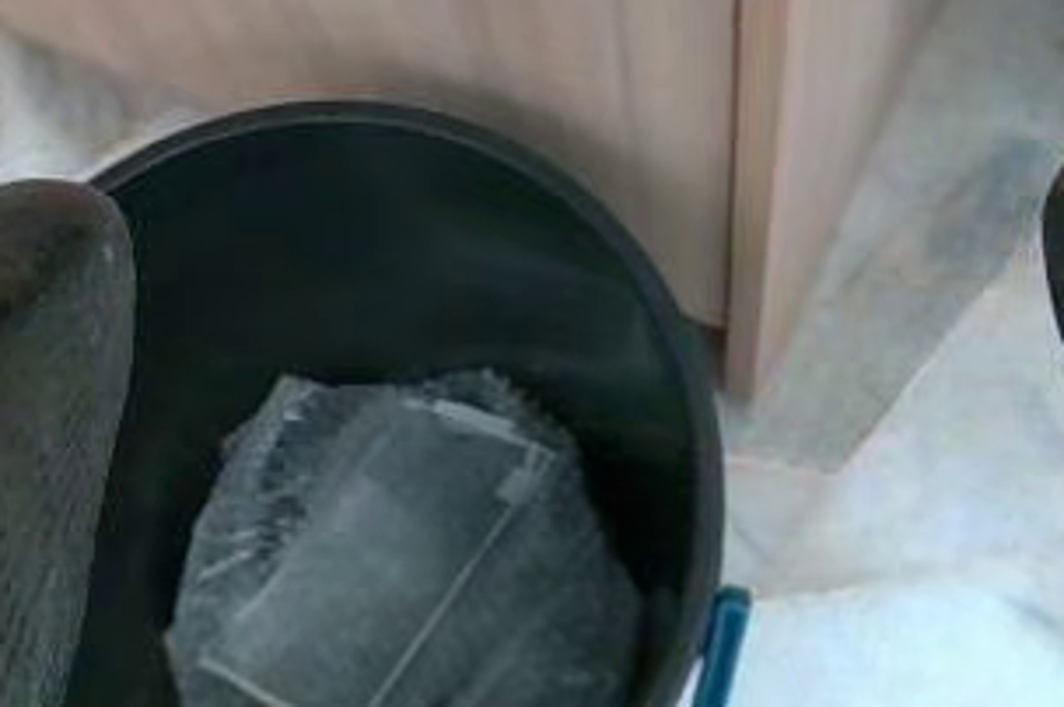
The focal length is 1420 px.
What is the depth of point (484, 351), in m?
0.631
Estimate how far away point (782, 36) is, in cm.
43.0
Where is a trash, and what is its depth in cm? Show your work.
Location: (372, 600)
Edge pixels: (180, 695), (596, 519)
Span in pixels = sqrt((596 - 180)**2 + (695 - 519)**2) = 452 px
Physical span ~ 19.0 cm
Distance = focal length * physical span / span in pixels = 1420 * 19.0 / 452 = 59.7 cm
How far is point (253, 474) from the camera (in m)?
0.632
